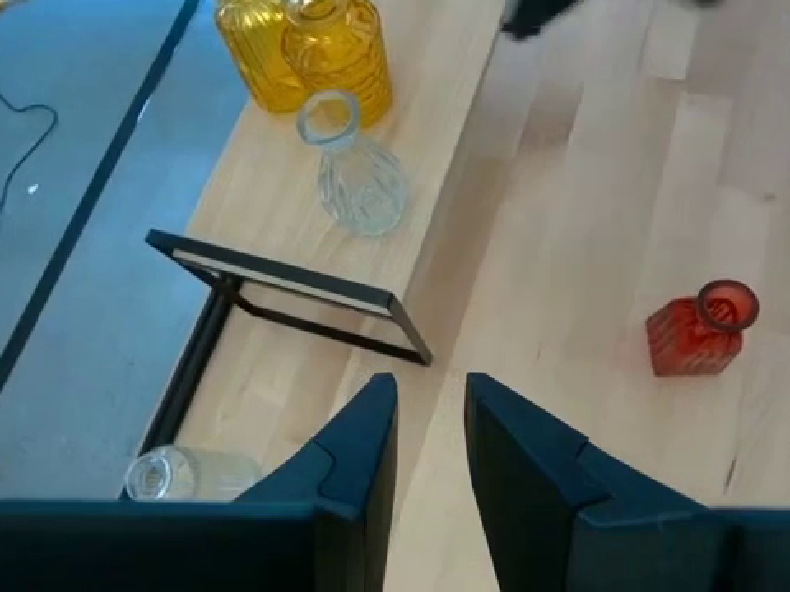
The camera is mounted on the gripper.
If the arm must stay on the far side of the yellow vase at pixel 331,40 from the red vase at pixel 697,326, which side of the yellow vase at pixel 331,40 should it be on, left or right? Left.
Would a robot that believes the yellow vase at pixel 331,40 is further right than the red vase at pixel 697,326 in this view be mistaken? Yes.
